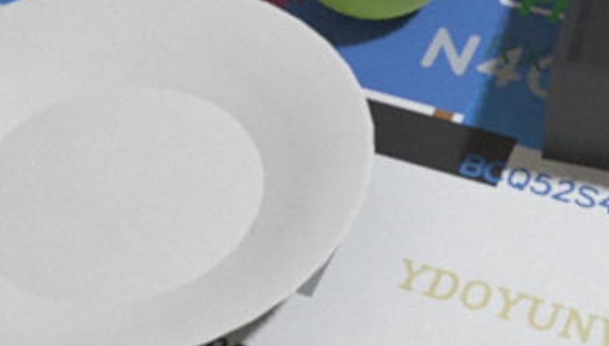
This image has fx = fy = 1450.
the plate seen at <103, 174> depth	0.524 m
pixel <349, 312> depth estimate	0.482 m
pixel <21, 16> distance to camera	0.557 m
